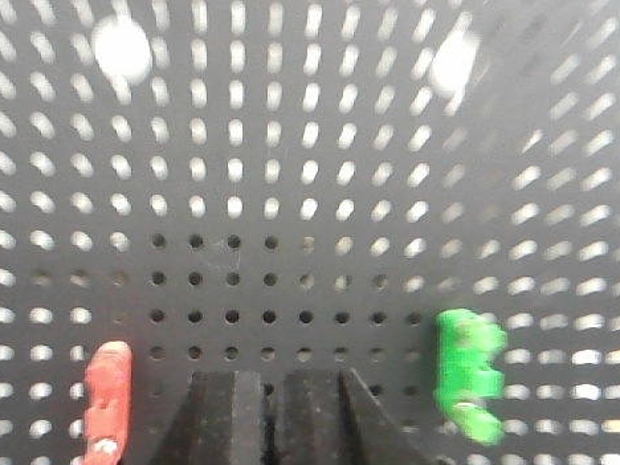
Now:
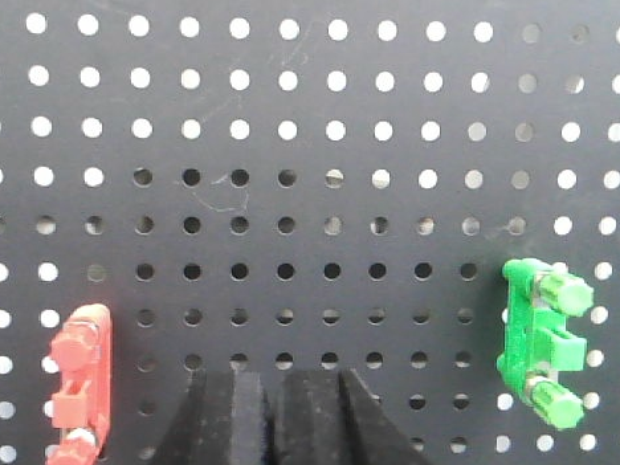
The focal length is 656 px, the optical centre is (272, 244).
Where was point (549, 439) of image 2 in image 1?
[478, 457]
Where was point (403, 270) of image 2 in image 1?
[362, 318]
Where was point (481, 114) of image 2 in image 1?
[422, 195]
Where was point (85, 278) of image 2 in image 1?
[110, 321]
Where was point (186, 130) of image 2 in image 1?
[192, 204]
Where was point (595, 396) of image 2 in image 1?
[514, 423]
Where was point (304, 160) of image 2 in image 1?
[284, 230]
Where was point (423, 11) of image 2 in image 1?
[377, 117]
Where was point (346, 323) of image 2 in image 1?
[317, 360]
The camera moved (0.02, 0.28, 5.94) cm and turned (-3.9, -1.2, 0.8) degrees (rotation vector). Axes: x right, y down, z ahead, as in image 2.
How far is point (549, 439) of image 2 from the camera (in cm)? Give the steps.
Same point in image 1: (478, 457)
Lens distortion: small
Corrected for the turn = (478, 457) rotated by (3.9, 1.2, -0.8) degrees = (492, 407)
Shift in x = 492 - 549 = -57 px
Pixels from centre = 492 - 272 = 220 px
Depth = (focal length * move right - pixels from centre * move ahead) / shift = (656 * 0.02 - 220 * 5.94) / (-57) = (13.12 - 1306.8) / (-57) = -1293.68 / (-57) = 22.7 cm
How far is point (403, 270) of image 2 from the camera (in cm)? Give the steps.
Same point in image 1: (362, 318)
Lens distortion: small
Corrected for the turn = (362, 318) rotated by (3.9, 1.2, -0.8) degrees = (376, 272)
Shift in x = 376 - 403 = -27 px
Pixels from centre = 376 - 272 = 104 px
Depth = (focal length * move right - pixels from centre * move ahead) / shift = (656 * 0.02 - 104 * 5.94) / (-27) = (13.12 - 617.76) / (-27) = -604.64 / (-27) = 22.4 cm
